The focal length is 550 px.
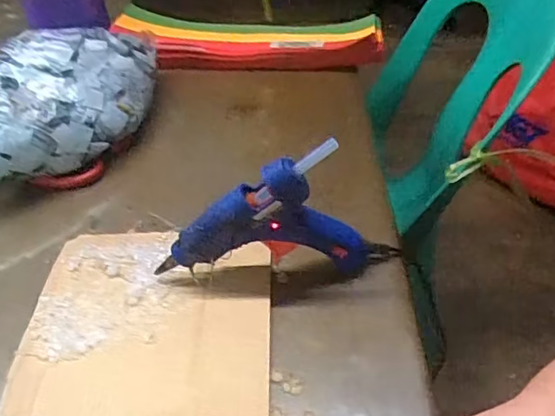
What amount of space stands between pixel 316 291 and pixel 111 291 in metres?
0.143

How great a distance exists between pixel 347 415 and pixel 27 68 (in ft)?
1.254

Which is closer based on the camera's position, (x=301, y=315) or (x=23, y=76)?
(x=301, y=315)

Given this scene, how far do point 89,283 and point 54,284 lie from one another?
0.024 metres

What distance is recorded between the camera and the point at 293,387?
32.8 centimetres

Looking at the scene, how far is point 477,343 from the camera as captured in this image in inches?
50.15

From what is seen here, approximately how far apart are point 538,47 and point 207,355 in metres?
0.730

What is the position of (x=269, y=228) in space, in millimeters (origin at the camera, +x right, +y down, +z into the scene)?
(-5, 14, 354)

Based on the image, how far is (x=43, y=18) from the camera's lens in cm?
64.5

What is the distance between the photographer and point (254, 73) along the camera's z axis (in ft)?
2.063

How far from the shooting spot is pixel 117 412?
0.317 meters

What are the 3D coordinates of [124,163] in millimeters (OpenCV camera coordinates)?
(-148, -42, 532)

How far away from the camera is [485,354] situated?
1243 mm

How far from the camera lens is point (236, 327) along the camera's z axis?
0.358 m

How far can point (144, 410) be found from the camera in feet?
1.042

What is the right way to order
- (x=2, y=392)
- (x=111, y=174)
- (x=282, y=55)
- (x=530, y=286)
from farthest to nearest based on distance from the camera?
(x=530, y=286) → (x=282, y=55) → (x=111, y=174) → (x=2, y=392)

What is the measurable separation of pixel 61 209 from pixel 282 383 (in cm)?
27.3

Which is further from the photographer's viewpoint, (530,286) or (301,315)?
(530,286)

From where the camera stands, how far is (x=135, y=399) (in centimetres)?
32.3

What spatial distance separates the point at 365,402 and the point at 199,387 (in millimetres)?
100

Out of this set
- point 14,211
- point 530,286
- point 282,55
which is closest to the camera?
point 14,211

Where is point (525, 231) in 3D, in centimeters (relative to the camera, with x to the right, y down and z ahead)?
(62.6, 6.4, 137.5)

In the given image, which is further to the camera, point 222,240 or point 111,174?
point 111,174
